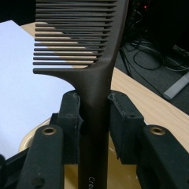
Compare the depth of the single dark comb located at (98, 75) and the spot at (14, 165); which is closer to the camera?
The spot at (14, 165).
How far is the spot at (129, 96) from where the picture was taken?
0.336 metres.
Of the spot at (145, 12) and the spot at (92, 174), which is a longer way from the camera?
The spot at (145, 12).
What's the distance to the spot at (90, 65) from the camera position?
0.096 metres.
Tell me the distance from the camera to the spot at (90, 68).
0.094 metres.
